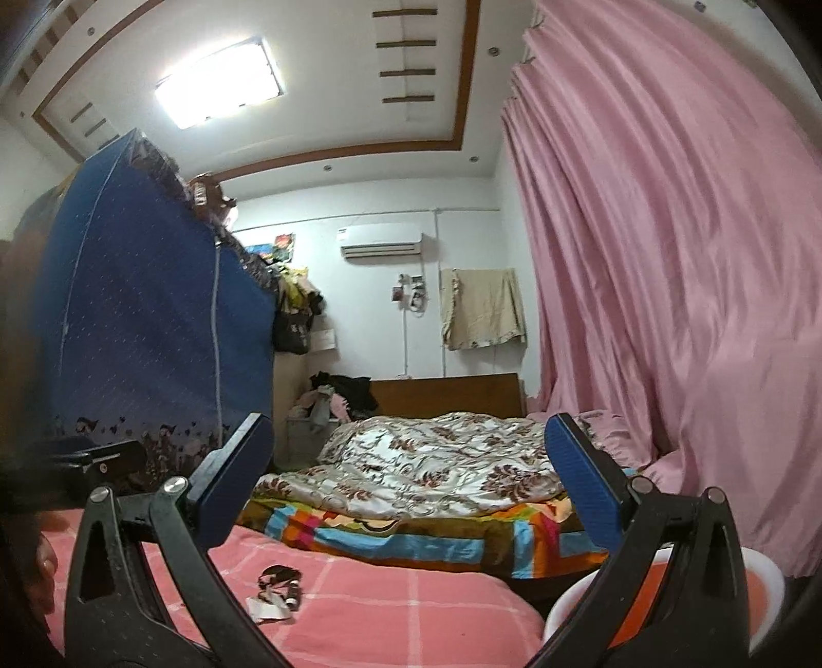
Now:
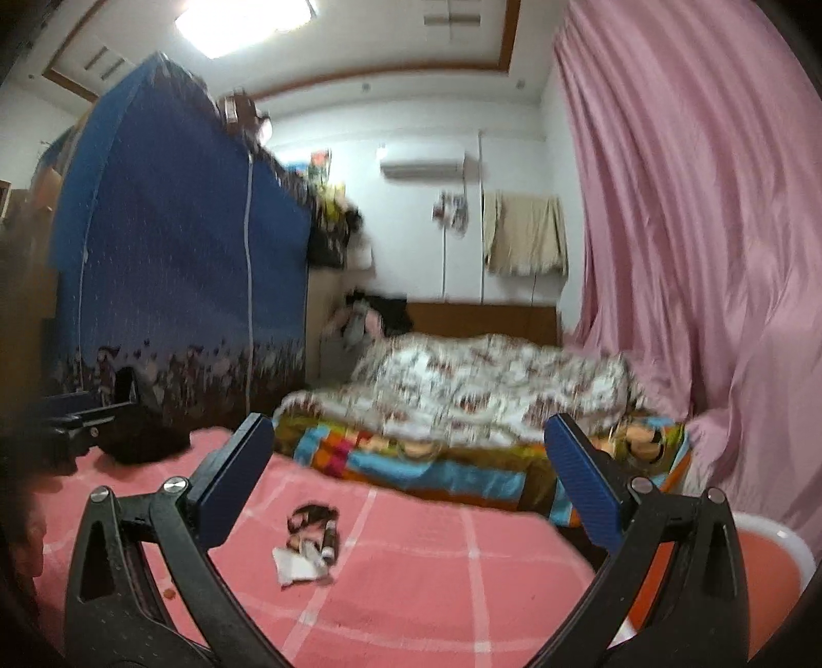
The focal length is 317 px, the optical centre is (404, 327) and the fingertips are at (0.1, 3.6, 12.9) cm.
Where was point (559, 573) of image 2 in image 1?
[494, 617]
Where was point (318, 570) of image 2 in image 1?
[283, 613]
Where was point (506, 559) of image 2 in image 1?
[443, 607]
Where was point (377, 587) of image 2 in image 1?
[330, 625]
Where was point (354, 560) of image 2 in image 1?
[312, 607]
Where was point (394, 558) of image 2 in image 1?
[346, 606]
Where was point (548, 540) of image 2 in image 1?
[486, 592]
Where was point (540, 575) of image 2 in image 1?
[473, 618]
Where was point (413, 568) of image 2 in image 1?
[361, 613]
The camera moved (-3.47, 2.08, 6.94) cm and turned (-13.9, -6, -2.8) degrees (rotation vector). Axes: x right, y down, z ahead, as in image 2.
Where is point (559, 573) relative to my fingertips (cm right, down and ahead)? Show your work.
In image 1: (494, 617)
Lens distortion: too large to triangulate
Estimated depth ≈ 18.3 cm
Right of the camera ≈ 13.3 cm
Down from the camera ≈ 21.1 cm
From the fingertips = (right, down, depth) - fingertips = (13.3, 21.1, 18.3) - (0.1, 3.6, 12.9) = (13.2, 17.5, 5.4) cm
Between the fingers? no
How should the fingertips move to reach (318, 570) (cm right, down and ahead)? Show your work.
In image 1: (283, 613)
Lens distortion: too large to triangulate
Estimated depth ≈ 17.6 cm
Right of the camera ≈ -6.3 cm
Down from the camera ≈ 18.0 cm
From the fingertips = (right, down, depth) - fingertips = (-6.3, 18.0, 17.6) - (0.1, 3.6, 12.9) = (-6.4, 14.4, 4.7) cm
Between the fingers? no
